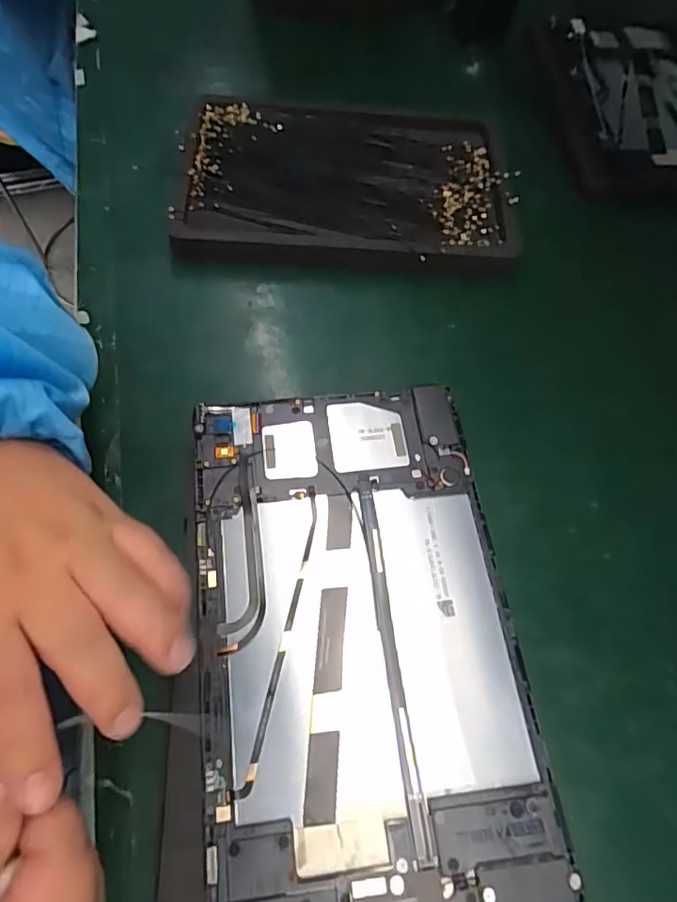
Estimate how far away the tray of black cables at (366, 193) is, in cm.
40.1
